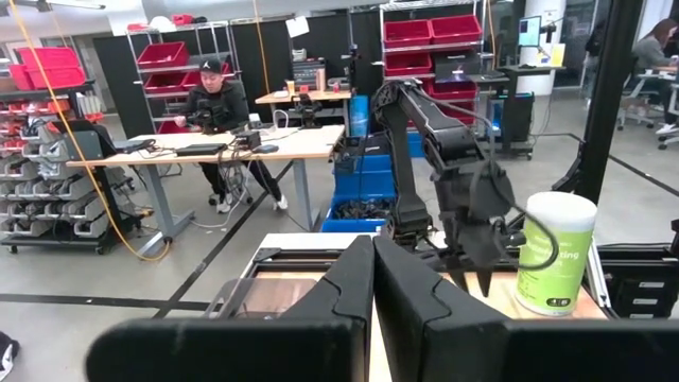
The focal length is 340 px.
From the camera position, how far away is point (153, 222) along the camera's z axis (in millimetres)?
3137

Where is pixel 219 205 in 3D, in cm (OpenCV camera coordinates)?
(-117.0, 10.6, 325.9)

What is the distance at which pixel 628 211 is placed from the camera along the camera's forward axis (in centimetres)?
271.1

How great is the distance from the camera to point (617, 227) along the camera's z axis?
2515 mm

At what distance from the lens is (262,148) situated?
2236 millimetres

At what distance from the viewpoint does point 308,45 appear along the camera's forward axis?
481.1 centimetres

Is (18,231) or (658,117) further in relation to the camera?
(658,117)

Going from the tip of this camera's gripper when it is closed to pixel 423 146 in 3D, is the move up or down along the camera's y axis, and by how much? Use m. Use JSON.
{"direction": "up", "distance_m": 0.097}

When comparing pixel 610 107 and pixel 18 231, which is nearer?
pixel 610 107

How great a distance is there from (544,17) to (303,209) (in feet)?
11.029

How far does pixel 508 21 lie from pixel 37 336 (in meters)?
5.415

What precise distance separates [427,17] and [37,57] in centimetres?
408.3

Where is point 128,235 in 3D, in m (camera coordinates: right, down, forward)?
(-1.830, 0.351, 2.924)

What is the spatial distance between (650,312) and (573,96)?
17.991ft

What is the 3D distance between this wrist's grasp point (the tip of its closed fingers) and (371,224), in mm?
2230

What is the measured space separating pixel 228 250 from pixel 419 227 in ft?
7.064

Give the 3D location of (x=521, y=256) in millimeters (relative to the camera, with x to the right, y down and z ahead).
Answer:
(348, 121, 663)

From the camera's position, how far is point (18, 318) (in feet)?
6.773

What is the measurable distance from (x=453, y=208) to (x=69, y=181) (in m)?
2.897

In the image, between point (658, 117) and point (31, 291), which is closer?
point (31, 291)

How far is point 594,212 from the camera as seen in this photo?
0.577 metres

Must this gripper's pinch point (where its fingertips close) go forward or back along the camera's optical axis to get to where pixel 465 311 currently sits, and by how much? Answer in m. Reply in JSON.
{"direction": "back", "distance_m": 0.048}

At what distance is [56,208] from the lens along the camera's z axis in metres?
2.613

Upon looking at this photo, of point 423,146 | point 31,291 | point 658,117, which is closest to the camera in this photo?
point 423,146

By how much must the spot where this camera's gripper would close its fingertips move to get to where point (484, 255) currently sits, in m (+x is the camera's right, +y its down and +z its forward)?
(0.198, 0.070, 0.391)

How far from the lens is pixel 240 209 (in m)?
3.273

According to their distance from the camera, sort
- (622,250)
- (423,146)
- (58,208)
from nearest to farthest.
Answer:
(423,146) → (622,250) → (58,208)
